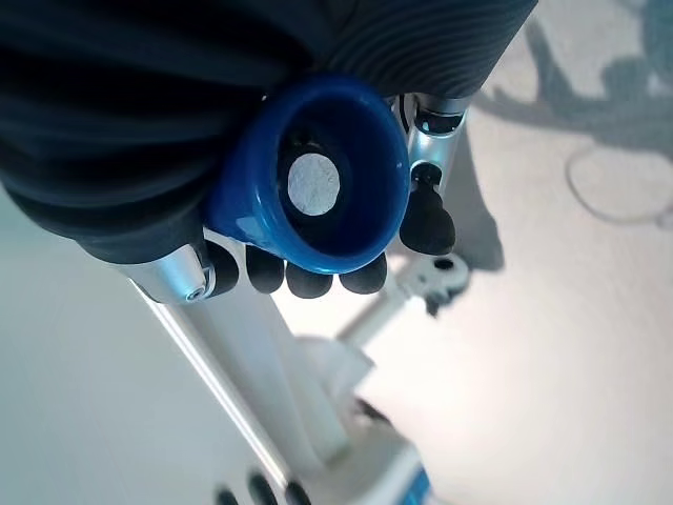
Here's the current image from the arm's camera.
Pick the farther one: the point at 410,459 or the point at 259,224.

The point at 410,459, I'd say.

I'd like to know the distance between the point at 410,459 and the point at 645,172. Roughly is fine.

roughly 17 inches

What's the camera's distance to the point at 162,250? Roughly is fine.

3 inches from the camera.

Which one's further back, the point at 645,172 or the point at 127,207?

The point at 645,172 is more distant.

In this picture, how far from the camera is the point at 330,213? Roughly is fine.

3 inches from the camera.

Determine the distance from the point at 162,250 to the point at 457,38. Roughly is fine.

They're about 3 inches apart.

Straight-line distance, the point at 259,224 to the point at 330,213? Roughly is fine.

Straight line: 1 inch.

